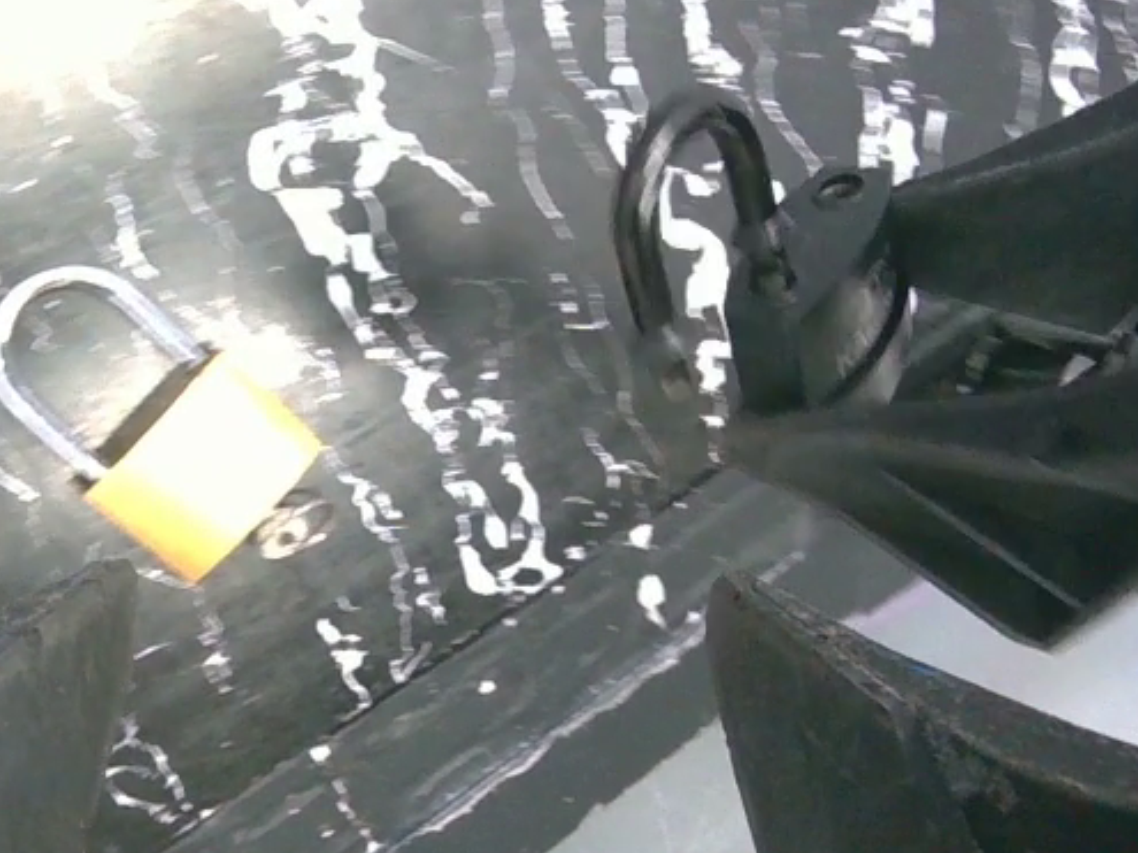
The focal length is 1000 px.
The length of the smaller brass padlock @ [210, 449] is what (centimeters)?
around 11.1 centimeters
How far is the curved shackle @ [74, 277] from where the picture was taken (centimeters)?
Estimated at 31.6 centimeters.
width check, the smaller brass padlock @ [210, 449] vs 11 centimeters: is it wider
No
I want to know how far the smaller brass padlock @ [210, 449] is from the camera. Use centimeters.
It's about 33.4 centimeters away.
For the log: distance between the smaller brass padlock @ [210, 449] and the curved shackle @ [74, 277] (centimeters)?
~7.0 centimeters
